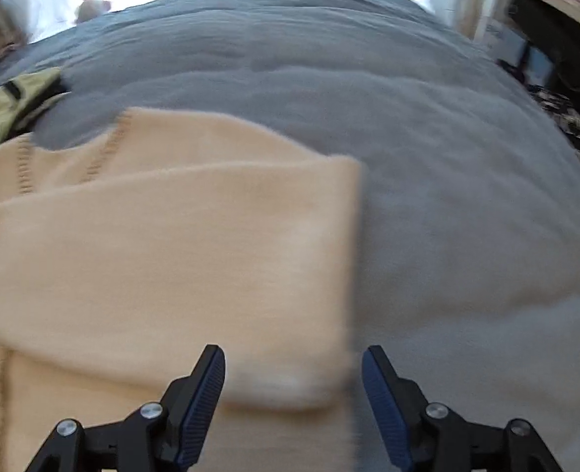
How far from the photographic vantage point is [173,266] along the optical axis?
0.644ft

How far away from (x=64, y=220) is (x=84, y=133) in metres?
0.15

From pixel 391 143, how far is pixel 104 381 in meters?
0.32

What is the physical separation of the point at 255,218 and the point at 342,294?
8.3 centimetres

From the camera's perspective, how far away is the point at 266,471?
127 millimetres

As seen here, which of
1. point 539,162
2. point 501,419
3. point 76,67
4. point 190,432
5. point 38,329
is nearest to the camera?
point 190,432

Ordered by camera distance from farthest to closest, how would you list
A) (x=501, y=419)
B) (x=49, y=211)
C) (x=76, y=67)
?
(x=76, y=67) > (x=49, y=211) > (x=501, y=419)

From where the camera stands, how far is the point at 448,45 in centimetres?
46.5

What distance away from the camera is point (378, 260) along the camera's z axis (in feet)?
0.70

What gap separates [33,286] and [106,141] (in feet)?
0.55

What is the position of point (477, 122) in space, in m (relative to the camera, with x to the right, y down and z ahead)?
(0.243, -0.156, 0.325)

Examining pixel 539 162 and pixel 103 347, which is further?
pixel 539 162

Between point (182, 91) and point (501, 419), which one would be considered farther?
point (182, 91)

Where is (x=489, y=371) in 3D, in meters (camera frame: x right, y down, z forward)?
(0.140, 0.090, 0.162)

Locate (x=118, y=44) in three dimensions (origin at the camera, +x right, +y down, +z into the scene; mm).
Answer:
(-342, -400, 452)

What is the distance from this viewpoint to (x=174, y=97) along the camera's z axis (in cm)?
33.0

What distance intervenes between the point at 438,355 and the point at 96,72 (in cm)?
61.4

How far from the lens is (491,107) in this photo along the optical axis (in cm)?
35.4

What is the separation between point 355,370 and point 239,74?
37.1 cm

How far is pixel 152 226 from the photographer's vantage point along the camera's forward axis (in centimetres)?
21.5

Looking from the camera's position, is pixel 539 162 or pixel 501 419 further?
pixel 539 162

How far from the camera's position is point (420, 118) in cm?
31.8

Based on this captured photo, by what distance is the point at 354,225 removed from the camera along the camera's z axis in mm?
216
